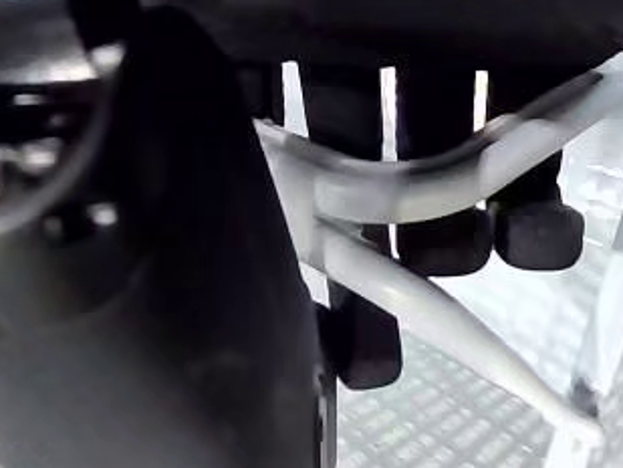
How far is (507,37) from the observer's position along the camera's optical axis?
0.059 m

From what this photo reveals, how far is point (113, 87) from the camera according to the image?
47mm

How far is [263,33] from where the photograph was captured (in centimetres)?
6.2

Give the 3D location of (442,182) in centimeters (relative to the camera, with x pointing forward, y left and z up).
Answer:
(9.2, -2.0, 0.8)

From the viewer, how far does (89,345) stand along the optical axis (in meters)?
0.050

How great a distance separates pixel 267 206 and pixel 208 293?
0.011 m

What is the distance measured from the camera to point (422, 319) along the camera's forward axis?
0.329 feet

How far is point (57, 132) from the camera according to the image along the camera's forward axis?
0.157 ft

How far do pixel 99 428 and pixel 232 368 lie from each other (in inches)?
0.42

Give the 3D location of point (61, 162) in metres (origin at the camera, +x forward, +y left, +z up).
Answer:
(0.045, 0.016, 0.005)

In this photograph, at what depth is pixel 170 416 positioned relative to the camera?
0.185 ft

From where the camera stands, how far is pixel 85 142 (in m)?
0.045

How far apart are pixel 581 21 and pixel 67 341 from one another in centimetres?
5.3

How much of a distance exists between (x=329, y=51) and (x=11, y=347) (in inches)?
1.53

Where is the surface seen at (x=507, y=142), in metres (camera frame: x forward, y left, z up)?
(0.093, -0.031, 0.014)

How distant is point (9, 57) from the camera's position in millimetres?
50
